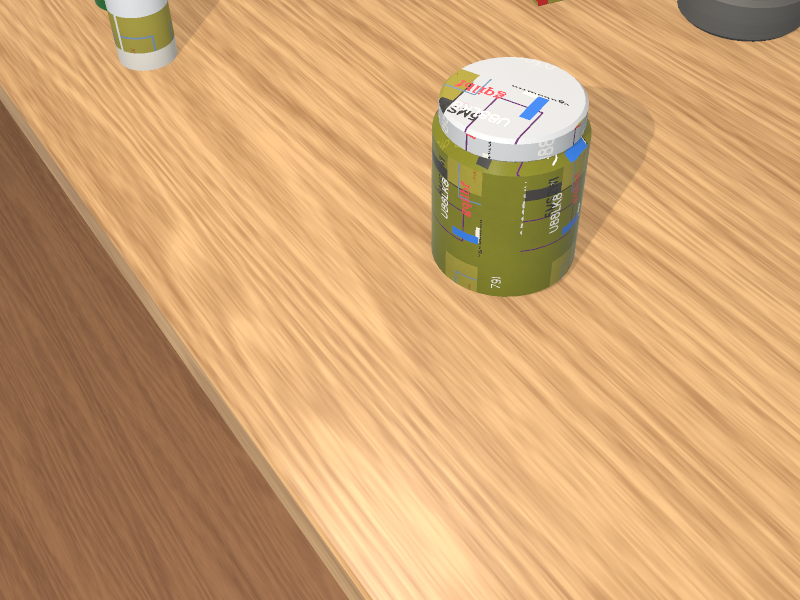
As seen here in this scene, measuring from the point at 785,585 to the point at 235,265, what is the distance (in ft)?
1.16

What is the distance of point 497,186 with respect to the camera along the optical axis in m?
0.54

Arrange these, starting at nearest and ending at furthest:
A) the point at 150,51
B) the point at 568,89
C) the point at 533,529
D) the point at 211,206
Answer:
the point at 533,529, the point at 568,89, the point at 211,206, the point at 150,51

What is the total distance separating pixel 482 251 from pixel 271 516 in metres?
0.86

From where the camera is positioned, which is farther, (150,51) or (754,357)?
(150,51)

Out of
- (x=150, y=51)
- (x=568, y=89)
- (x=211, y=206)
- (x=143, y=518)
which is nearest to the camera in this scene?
(x=568, y=89)

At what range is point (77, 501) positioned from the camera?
4.489ft

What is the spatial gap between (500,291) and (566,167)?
8.9 centimetres

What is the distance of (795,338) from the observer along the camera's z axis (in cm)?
57.9

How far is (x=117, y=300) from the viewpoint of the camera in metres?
1.63

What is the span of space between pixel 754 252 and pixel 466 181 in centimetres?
20.1

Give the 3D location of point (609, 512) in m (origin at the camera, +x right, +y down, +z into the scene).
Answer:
(0.102, 0.103, 0.501)

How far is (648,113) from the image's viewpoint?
731 millimetres

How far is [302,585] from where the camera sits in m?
1.28

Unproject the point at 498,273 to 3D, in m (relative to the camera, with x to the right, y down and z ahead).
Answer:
(0.056, -0.015, 0.585)

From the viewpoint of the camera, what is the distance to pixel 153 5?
749 millimetres

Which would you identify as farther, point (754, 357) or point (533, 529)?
point (754, 357)

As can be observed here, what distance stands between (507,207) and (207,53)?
351 mm

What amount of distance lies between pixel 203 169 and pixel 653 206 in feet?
0.98

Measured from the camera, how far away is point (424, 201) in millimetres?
668

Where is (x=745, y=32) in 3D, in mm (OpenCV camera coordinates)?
(263, -204, 786)

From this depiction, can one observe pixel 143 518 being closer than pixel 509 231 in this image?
No

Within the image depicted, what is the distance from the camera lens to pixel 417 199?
0.67m
